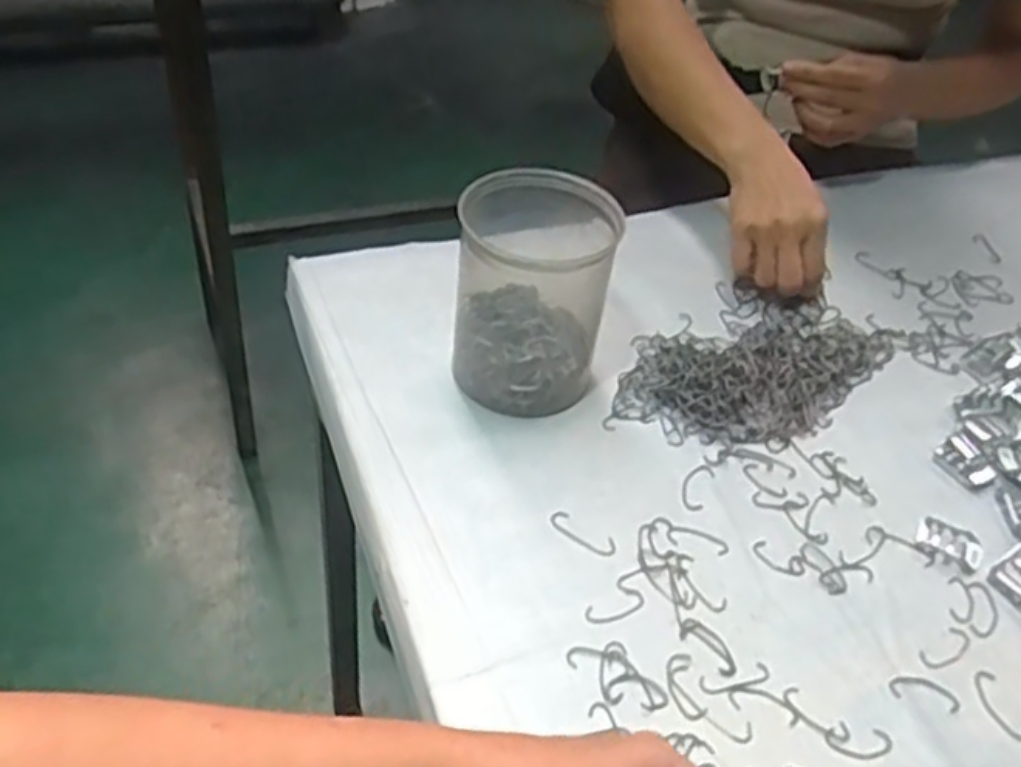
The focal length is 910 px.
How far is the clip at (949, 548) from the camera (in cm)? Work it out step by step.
Opposite edges: (918, 525), (982, 559)
True size ≈ 4.6 cm
Size in the image = sqrt((982 - 918)^2 + (559 - 525)^2) = 72 px
Distance = focal length * true size / size in the image = 910 * 4.6 / 72 = 58.1 cm
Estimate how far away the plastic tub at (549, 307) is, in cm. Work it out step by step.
Opposite edges: (537, 168), (537, 418)
True size ≈ 16.8 cm
Size in the image = 418 - 168 = 250 px
Distance = focal length * true size / size in the image = 910 * 16.8 / 250 = 61.2 cm
